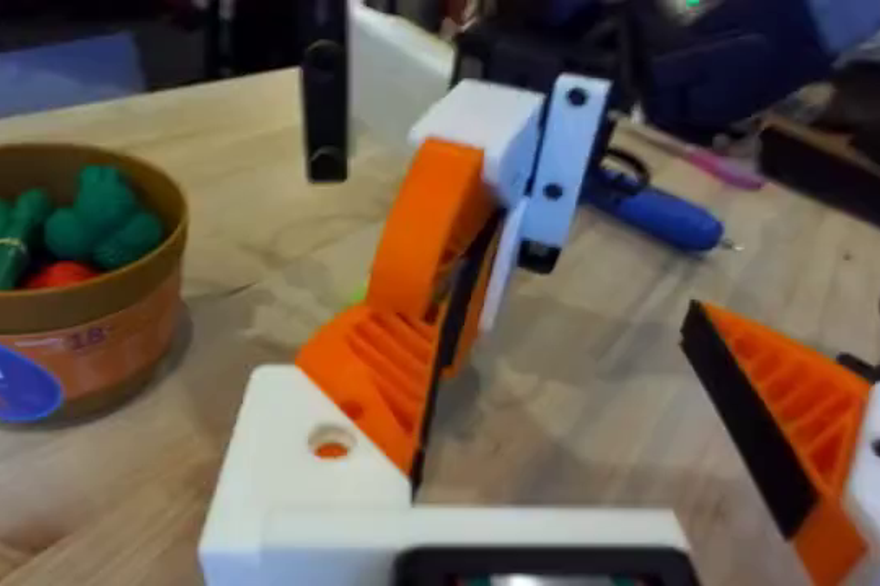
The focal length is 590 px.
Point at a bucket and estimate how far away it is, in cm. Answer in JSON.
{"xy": [44, 355], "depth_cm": 27.0}
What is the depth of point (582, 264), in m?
0.56
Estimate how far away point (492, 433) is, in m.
0.37
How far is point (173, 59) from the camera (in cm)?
297.1
